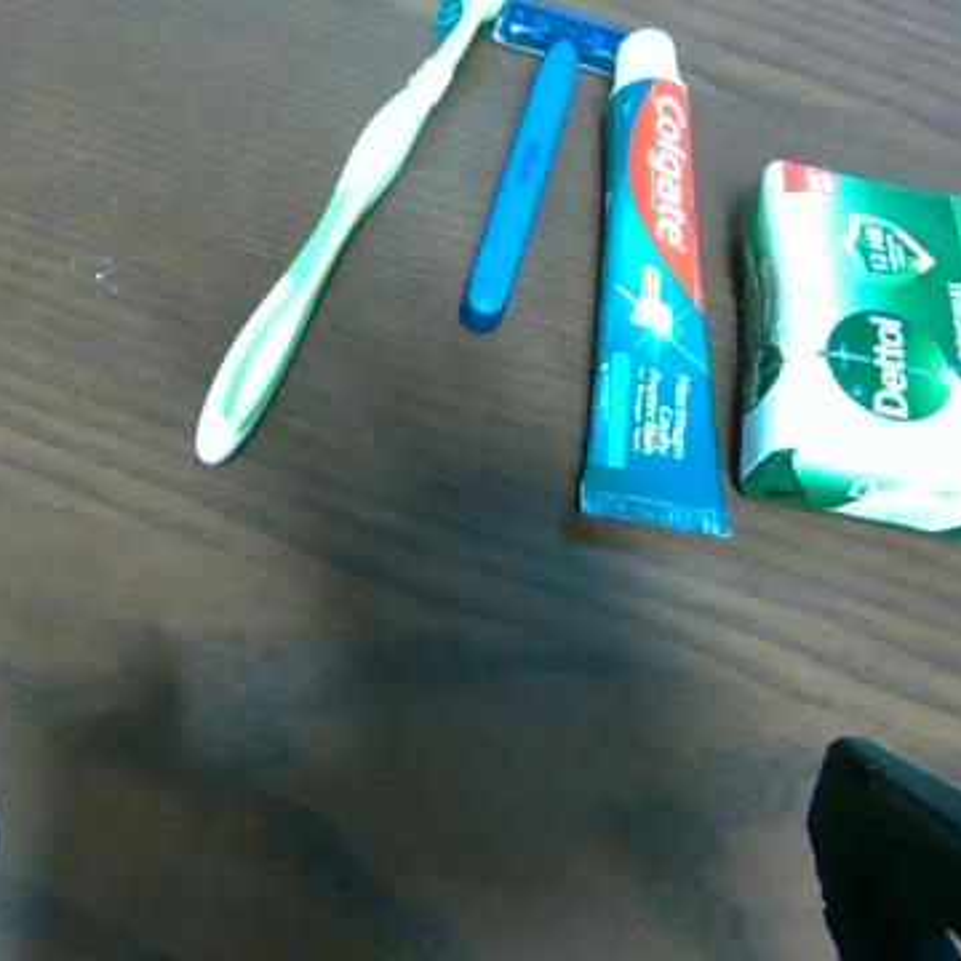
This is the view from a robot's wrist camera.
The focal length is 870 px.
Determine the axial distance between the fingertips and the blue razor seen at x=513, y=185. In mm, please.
165
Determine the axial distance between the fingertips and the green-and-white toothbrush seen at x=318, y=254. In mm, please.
139
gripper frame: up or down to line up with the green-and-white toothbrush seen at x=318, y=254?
up
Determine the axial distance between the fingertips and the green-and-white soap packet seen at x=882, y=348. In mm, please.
112
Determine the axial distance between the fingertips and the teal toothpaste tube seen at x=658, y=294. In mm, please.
130
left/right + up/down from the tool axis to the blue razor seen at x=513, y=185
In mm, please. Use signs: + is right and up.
35, 42
